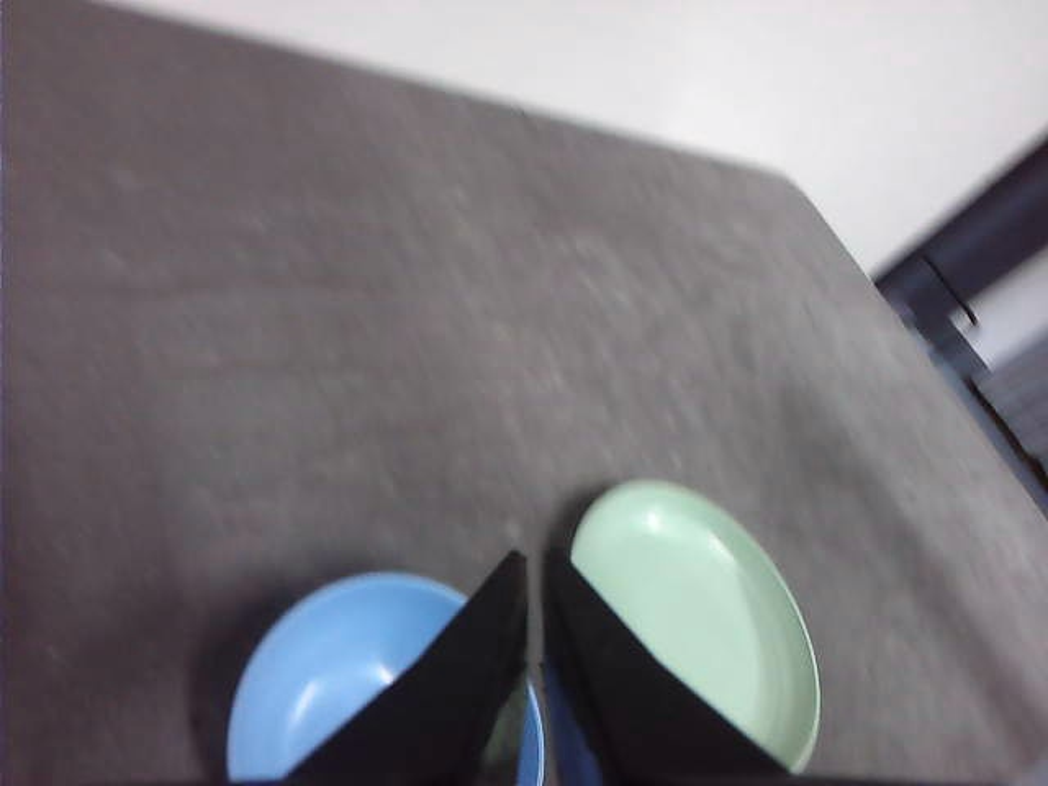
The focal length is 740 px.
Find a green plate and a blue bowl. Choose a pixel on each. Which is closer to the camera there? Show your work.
Green plate: pixel (685, 577), depth ≈ 52.0 cm
Blue bowl: pixel (344, 642), depth ≈ 35.3 cm
Comparison: 35.3 < 52.0
Closer: blue bowl
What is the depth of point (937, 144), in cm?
123.1
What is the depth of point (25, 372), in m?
0.36
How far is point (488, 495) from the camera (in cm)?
47.4
